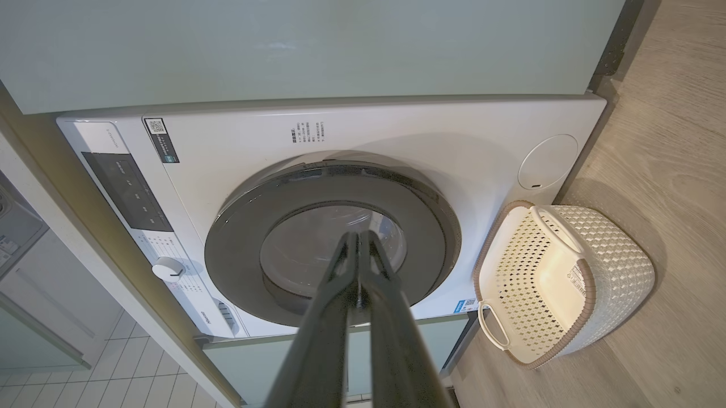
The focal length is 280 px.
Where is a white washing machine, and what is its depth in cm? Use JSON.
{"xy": [240, 182], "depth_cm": 39.9}
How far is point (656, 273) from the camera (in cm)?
38.0
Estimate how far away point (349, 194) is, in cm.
39.8
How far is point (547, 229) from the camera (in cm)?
39.7
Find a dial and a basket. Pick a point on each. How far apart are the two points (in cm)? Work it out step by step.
Dial: at (167, 268), depth ≈ 48.2 cm
Basket: at (565, 275), depth ≈ 54.3 cm
Gap in the image plane ≈ 75.7 cm
Depth gap = 54.3 − 48.2 = 6.1 cm
Straight-line distance = √(gap in the image plane² + depth gap²) = √(75.7² + 6.1²) = 75.9 cm
